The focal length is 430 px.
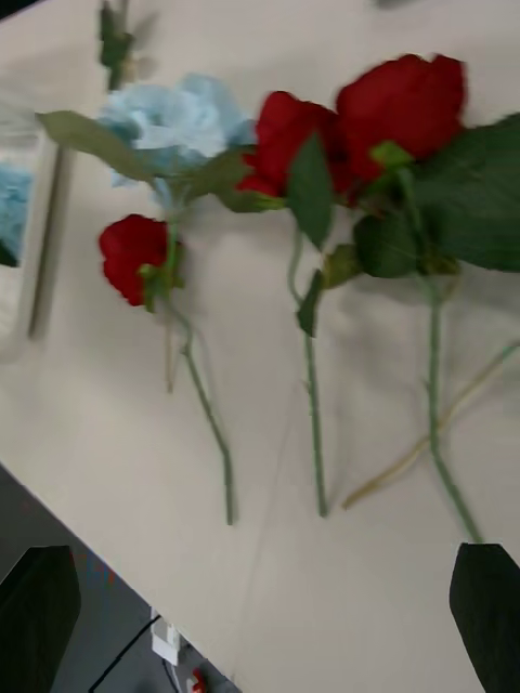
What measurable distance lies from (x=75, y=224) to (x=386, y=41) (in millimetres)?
430

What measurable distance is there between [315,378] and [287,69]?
10.58 inches

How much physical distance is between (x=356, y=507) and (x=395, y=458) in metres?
0.051

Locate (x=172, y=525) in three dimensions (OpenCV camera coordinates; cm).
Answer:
(-8.6, 18.7, 44.5)

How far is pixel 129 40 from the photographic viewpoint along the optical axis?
488 millimetres

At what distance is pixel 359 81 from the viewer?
0.252 metres

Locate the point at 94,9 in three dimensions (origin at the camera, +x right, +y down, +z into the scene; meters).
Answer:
(-0.209, -0.444, 0.551)

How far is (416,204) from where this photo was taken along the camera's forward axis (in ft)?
0.819

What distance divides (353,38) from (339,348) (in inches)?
9.58

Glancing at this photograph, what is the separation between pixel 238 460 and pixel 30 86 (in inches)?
26.16

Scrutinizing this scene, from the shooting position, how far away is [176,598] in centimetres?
44.0

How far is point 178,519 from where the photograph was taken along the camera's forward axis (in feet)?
1.442

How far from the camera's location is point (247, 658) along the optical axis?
1.256ft

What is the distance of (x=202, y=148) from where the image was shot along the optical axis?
0.315m

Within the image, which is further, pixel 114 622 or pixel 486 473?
pixel 114 622

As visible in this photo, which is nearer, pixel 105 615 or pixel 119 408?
pixel 119 408

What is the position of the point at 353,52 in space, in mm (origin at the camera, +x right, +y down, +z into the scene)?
(78, -232, 330)

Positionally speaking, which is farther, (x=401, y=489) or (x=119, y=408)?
(x=119, y=408)

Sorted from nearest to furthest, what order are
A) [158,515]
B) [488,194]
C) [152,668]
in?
[488,194], [158,515], [152,668]

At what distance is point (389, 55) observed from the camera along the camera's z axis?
0.312m

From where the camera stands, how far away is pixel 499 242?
0.215m

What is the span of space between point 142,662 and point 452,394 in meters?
1.858

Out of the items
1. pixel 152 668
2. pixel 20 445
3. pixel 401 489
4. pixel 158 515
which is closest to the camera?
pixel 401 489
